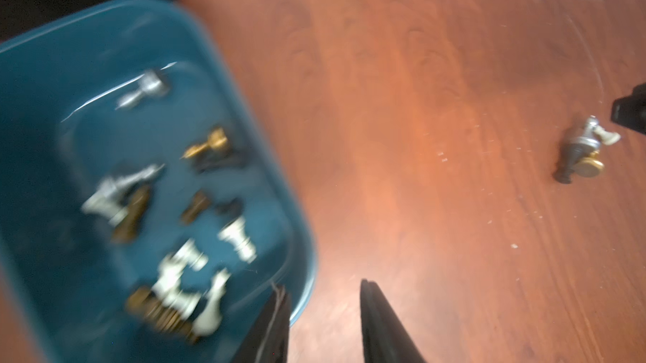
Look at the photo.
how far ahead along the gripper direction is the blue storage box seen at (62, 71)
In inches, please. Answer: Around 5.1in to go.
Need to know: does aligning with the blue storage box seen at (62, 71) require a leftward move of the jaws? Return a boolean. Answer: true
